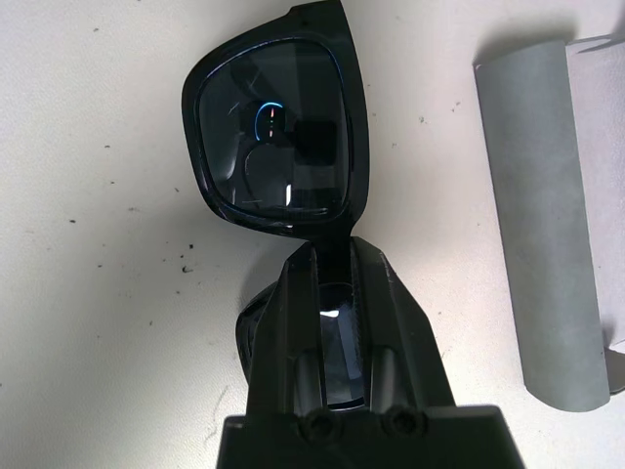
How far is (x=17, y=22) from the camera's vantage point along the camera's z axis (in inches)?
4.43

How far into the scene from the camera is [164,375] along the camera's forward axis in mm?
130

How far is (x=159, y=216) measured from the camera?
0.127 meters

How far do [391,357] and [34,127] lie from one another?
121mm

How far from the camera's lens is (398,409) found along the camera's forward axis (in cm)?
6.2

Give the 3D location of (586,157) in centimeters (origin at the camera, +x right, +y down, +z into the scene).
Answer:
(12.3, -3.4, 16.9)

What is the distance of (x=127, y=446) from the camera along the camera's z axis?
12.9 cm

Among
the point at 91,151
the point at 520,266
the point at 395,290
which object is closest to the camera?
the point at 395,290

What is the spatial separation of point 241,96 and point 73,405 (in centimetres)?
11.2

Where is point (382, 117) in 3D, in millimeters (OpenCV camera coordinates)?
(28, -44, 144)

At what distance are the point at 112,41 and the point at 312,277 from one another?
9.7 centimetres

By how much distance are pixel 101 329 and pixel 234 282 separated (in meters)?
0.045

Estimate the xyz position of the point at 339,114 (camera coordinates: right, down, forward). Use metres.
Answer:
(0.009, -0.034, 0.110)

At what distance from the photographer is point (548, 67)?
4.97 inches

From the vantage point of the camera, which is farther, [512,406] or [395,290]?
[512,406]

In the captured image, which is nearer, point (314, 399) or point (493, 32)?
point (314, 399)

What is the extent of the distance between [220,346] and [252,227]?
46 mm

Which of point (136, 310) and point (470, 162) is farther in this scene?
point (470, 162)

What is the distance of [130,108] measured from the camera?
4.80 inches

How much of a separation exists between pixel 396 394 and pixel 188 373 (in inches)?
3.31

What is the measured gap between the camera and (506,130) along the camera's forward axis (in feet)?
0.448

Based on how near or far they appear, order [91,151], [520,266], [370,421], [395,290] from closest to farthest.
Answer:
[370,421] → [395,290] → [91,151] → [520,266]

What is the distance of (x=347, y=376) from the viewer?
0.119m
